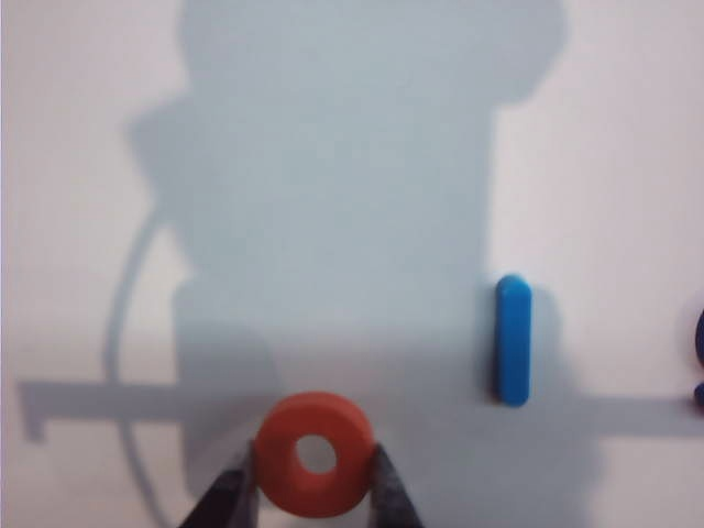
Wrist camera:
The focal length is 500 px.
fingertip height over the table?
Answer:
37 mm
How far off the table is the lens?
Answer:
122 mm
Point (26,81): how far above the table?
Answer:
0 mm
